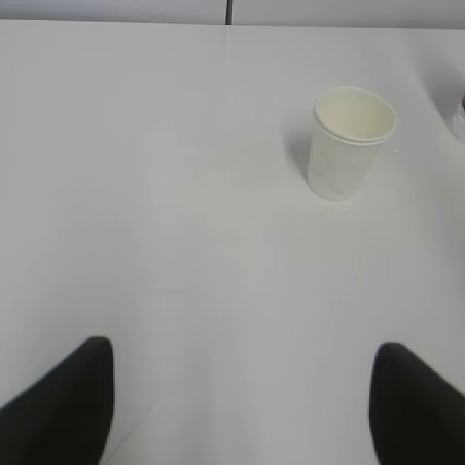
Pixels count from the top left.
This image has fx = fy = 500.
[INFO] lateral gap to the cup @ (354, 118) (mm; use signs: + is right): 101
[INFO] tool tip to the cup @ (354, 118) along axis (mm): 368
